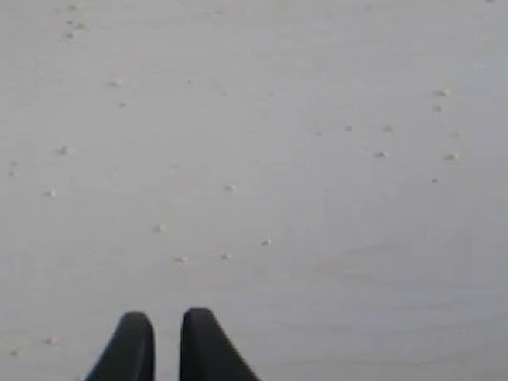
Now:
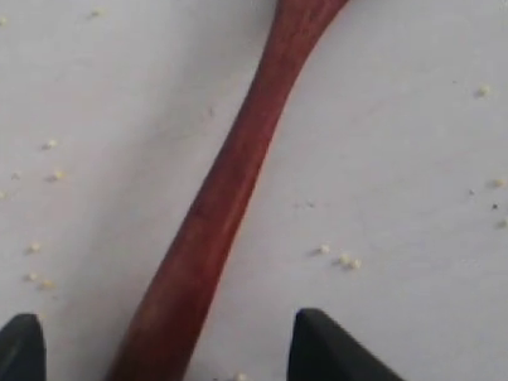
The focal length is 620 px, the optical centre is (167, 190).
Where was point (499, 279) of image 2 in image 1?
[57, 71]
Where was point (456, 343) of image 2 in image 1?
[19, 105]
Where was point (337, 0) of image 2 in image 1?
out of view
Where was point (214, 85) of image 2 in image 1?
out of view
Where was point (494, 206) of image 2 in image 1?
[67, 24]
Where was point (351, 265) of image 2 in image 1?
out of view
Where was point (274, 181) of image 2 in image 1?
out of view
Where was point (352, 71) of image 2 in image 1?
out of view
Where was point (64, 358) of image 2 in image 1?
out of view
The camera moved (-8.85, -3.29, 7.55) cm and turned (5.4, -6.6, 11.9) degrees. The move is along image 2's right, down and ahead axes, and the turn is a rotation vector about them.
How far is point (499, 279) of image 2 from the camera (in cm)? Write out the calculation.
In image 1: (57, 71)
Lens distortion: small
Without the rotation = (57, 71) rotated by (-5.4, 6.6, -11.9) degrees = (114, 149)
Parallax in x = 114 − 499 = -385 px
Pixels from centre = 114 − 167 = -53 px
Depth = (focal length × move right − pixels from centre × move ahead) / parallax = (620 × (-8.85) − (-53) × 7.55) / (-385) = (-5487 − (-400.15)) / (-385) = -5086.85 / (-385) = 13.2 cm
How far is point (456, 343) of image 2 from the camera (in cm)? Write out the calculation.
In image 1: (19, 105)
Lens distortion: small
Without the rotation = (19, 105) rotated by (-5.4, 6.6, -11.9) degrees = (85, 189)
Parallax in x = 85 − 456 = -371 px
Pixels from centre = 85 − 167 = -82 px
Depth = (focal length × move right − pixels from centre × move ahead) / parallax = (620 × (-8.85) − (-82) × 7.55) / (-371) = (-5487 − (-619.1)) / (-371) = -4867.9 / (-371) = 13.1 cm
